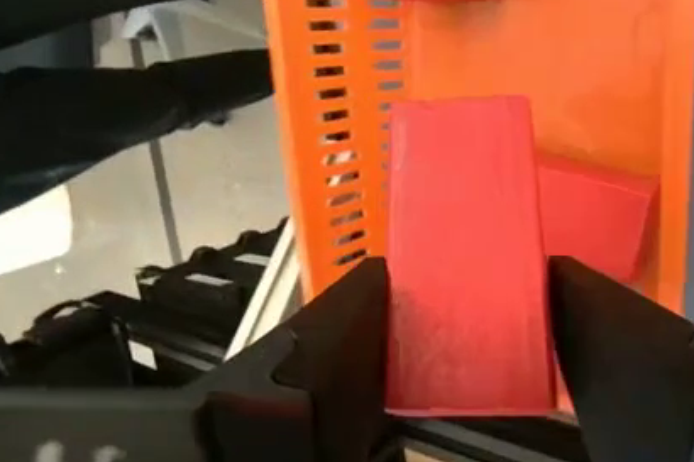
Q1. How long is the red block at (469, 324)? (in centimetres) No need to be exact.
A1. About 6 cm.

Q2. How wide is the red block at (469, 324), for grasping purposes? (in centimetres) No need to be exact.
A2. 3 cm wide.

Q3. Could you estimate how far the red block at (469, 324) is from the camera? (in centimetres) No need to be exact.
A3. Close to 9 cm.

